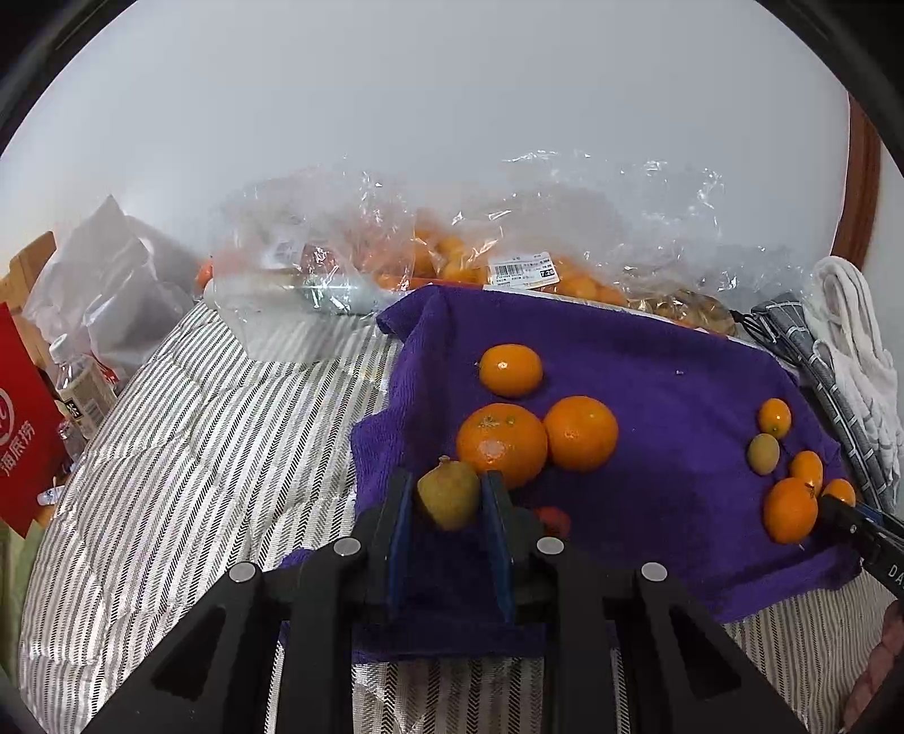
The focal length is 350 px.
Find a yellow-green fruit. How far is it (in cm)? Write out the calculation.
Position in the image: (448, 494)
Edges: (430, 471), (474, 515)
Span in pixels = sqrt((474 - 430)**2 + (515 - 471)**2) = 62 px
Actual span ~ 2.0 cm
Depth = focal length * actual span / span in pixels = 350 * 2.0 / 62 = 11.3 cm
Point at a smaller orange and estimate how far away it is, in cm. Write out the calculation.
Position in the image: (510, 370)
Edges: (478, 370), (543, 370)
Span in pixels = 543 - 478 = 65 px
Actual span ~ 3.7 cm
Depth = focal length * actual span / span in pixels = 350 * 3.7 / 65 = 19.9 cm
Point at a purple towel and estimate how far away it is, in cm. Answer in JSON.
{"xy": [650, 362], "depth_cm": 23.5}
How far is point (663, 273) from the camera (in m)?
0.280
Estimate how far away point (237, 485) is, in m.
0.151
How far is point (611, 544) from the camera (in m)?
0.135
